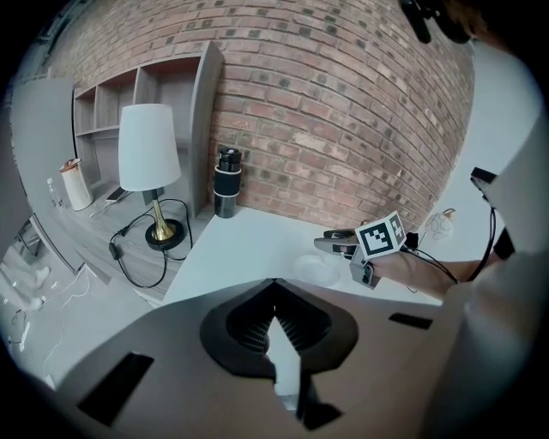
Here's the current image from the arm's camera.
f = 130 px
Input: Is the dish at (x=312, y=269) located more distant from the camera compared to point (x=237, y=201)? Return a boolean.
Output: false
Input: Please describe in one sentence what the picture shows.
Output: A wide-angle view from a gripper shows a white table against a brick wall, with a lamp, a dark bottle and a grey shelving unit to the left and another device bearing a square black-and-white marker to the right.
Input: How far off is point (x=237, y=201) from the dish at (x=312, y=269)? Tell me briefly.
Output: Straight-line distance, the dish at (x=312, y=269) to point (x=237, y=201): 42.8 centimeters.
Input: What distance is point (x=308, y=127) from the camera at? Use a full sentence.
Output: The z-distance from the camera to point (x=308, y=127) is 40.3 centimeters.
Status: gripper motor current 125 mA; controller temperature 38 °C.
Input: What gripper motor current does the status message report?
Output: 125 mA
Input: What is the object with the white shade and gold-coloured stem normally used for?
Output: Providing light
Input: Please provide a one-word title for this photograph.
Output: Workspace
